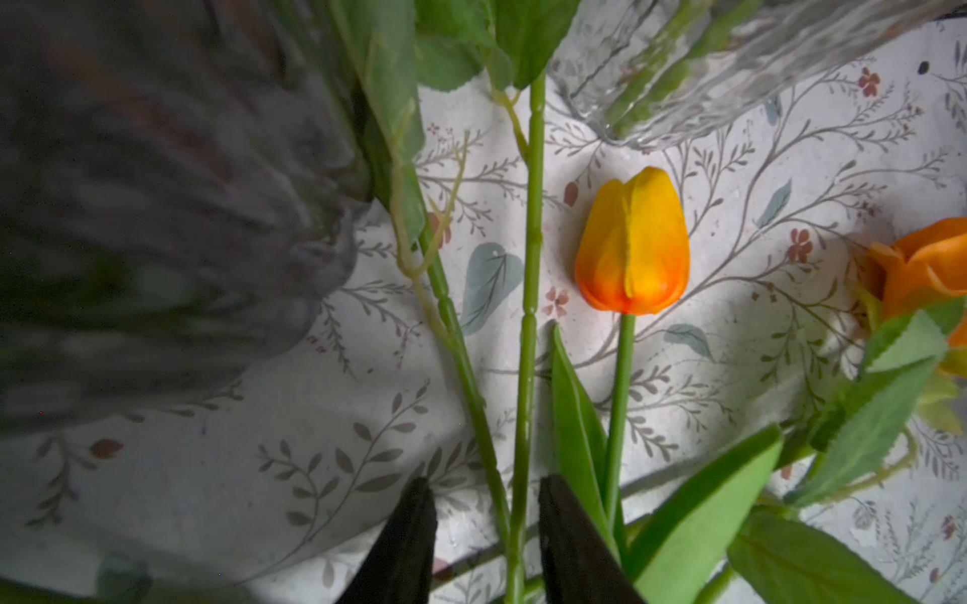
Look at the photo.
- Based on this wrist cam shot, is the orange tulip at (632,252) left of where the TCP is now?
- no
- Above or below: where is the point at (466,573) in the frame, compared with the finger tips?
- below
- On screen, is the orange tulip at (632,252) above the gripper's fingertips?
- yes
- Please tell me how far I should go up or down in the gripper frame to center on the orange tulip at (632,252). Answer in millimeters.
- 55mm up
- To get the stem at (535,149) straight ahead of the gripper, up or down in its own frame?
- up
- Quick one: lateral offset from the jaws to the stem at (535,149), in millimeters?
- 17mm to the right
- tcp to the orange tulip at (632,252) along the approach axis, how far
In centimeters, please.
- 3.1cm
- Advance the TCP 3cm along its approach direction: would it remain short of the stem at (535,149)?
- yes
